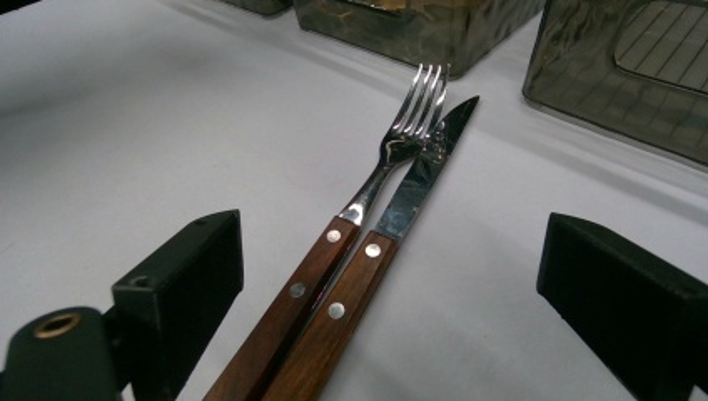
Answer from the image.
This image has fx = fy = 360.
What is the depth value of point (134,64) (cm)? 29.2
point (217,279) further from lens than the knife Nope
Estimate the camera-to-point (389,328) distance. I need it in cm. 13.2
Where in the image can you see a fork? (393,154)
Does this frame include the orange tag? Nope
